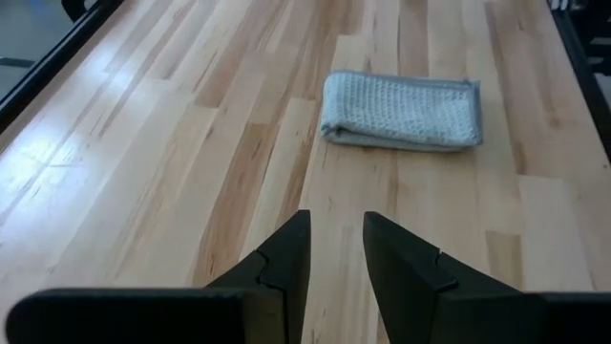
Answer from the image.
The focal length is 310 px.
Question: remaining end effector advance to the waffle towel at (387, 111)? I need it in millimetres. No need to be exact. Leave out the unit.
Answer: 307

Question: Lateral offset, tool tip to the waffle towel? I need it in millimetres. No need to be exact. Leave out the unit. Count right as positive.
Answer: +91

